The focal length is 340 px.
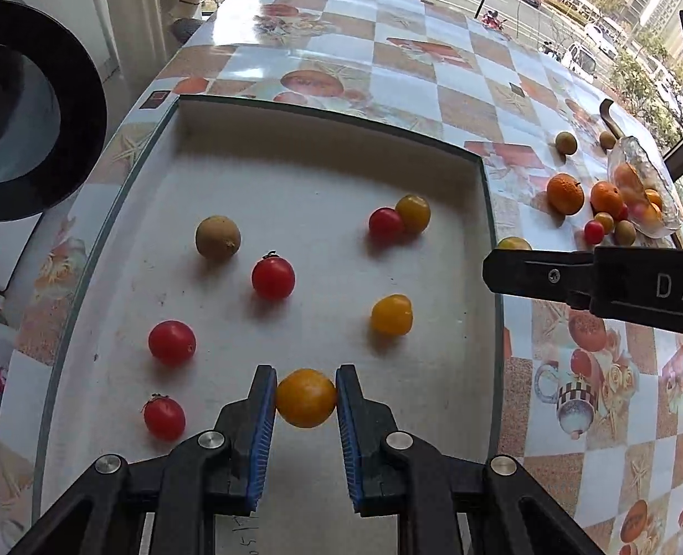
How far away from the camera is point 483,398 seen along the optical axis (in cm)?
15.7

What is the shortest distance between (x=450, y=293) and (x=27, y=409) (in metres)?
0.266

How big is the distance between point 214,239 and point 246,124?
0.313 feet

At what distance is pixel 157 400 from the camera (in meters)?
0.130

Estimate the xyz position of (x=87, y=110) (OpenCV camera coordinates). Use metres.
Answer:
(-0.377, -0.262, 0.367)

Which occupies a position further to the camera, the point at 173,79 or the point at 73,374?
the point at 173,79

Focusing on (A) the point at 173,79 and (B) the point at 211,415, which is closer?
(B) the point at 211,415

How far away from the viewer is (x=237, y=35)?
281 mm

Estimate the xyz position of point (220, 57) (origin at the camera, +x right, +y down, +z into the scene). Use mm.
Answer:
(-108, -210, 259)

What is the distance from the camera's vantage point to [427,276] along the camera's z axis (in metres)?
0.201

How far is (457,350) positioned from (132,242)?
199mm

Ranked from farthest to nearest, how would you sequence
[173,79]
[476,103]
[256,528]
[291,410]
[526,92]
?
[526,92] → [476,103] → [173,79] → [256,528] → [291,410]

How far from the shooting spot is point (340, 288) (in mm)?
186

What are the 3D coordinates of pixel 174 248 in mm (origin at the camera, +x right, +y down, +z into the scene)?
(-94, -17, 177)

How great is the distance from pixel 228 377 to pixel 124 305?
0.237 ft

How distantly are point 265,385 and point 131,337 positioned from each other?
0.102 metres

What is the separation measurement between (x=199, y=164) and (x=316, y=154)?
0.258 ft

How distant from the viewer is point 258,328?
168 mm

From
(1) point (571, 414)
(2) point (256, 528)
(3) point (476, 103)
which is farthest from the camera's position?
(3) point (476, 103)

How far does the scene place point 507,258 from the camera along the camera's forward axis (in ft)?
0.427

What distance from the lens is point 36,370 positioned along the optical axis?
0.135 m

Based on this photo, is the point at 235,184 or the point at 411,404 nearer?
the point at 411,404

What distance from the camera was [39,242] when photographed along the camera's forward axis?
0.655m
